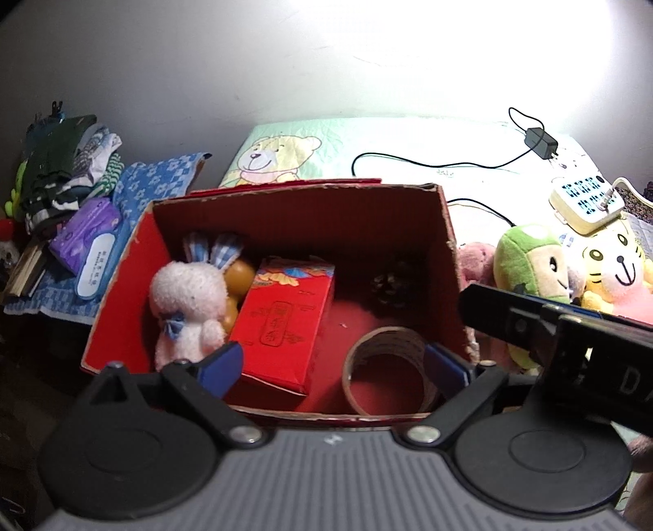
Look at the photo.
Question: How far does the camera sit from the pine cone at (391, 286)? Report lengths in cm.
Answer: About 29.5 centimeters.

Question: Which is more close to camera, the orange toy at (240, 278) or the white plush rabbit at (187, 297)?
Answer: The white plush rabbit is in front.

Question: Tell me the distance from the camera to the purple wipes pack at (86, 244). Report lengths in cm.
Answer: Looks like 41.7 centimeters.

